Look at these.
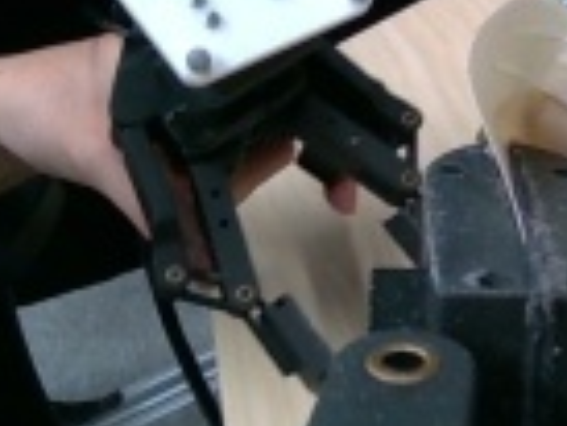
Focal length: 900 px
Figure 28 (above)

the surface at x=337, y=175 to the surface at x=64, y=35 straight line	84.8 centimeters.
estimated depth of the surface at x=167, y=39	26.8 centimeters.
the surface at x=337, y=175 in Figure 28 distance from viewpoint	35.3 centimeters.
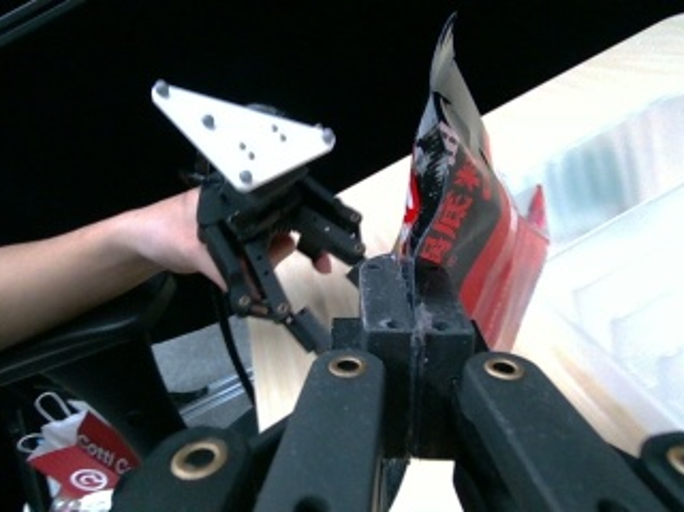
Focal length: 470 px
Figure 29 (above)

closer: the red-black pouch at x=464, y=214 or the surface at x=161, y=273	The red-black pouch at x=464, y=214.
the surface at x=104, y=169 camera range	103.8 centimeters.
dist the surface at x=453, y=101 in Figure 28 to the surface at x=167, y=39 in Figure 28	21.1 centimeters.
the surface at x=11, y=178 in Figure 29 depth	101.8 centimeters.
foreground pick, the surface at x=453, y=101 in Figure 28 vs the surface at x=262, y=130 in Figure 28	The surface at x=262, y=130 in Figure 28.
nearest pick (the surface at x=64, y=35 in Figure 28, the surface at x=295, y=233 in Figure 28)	The surface at x=295, y=233 in Figure 28.
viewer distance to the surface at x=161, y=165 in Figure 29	105.2 centimeters.
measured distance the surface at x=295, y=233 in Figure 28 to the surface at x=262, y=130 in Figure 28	11.9 centimeters.
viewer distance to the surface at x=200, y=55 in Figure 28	27.1 centimeters.
